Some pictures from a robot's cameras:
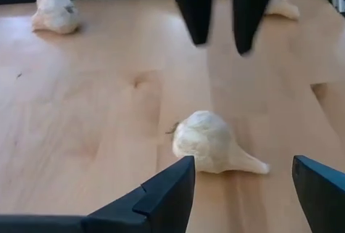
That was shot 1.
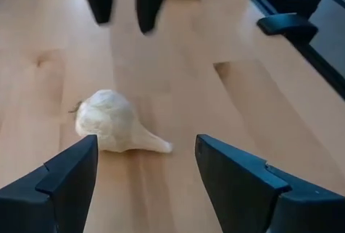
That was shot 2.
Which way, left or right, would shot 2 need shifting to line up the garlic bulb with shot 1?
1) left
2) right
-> 2
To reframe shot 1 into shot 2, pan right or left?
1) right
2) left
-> 1
